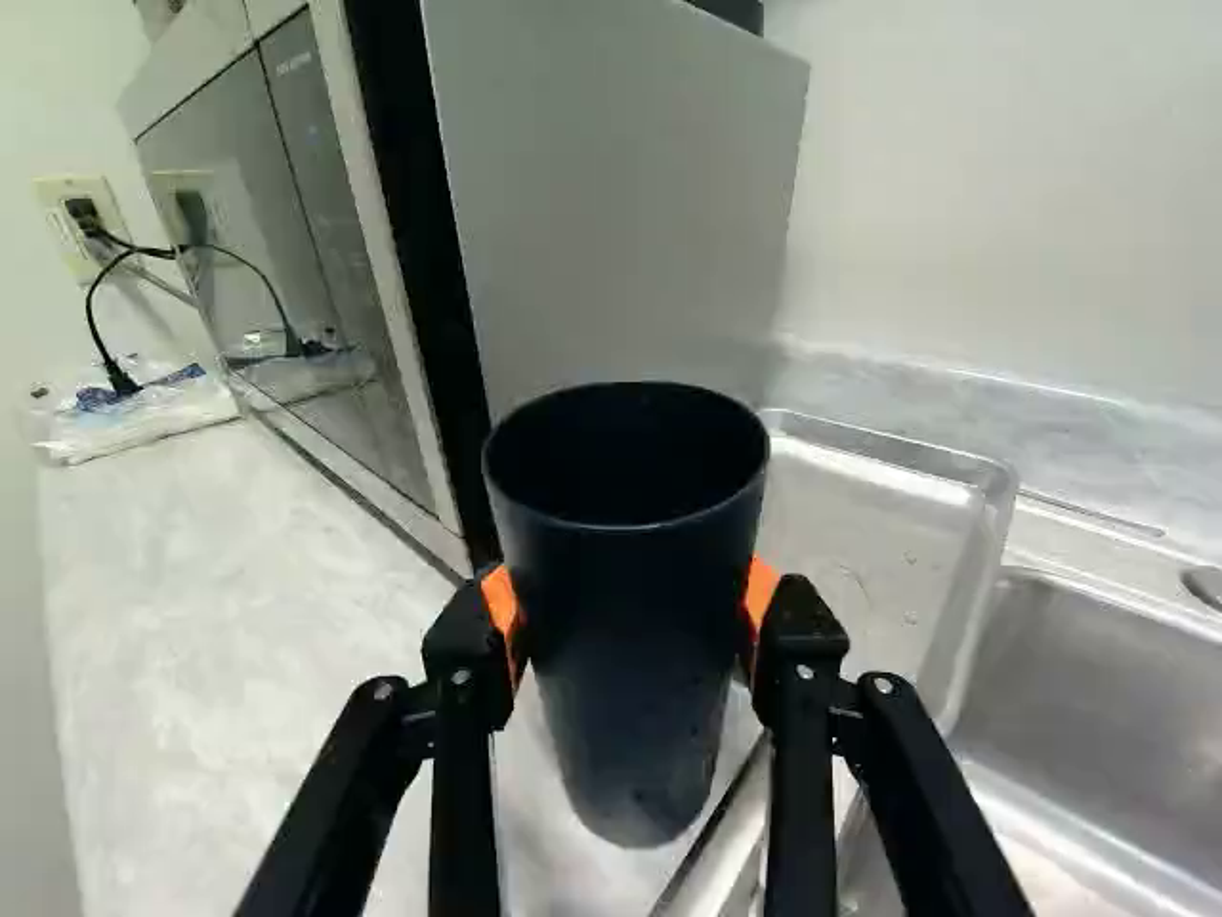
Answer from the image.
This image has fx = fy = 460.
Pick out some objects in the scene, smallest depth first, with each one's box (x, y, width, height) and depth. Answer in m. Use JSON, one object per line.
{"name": "silver microwave", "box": [118, 0, 690, 573], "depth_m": 0.180}
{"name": "stainless steel sink", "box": [840, 569, 382, 348], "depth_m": 0.322}
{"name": "metal tray", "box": [655, 409, 363, 508], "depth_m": 0.345}
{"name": "black power cord", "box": [78, 220, 252, 177], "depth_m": 0.517}

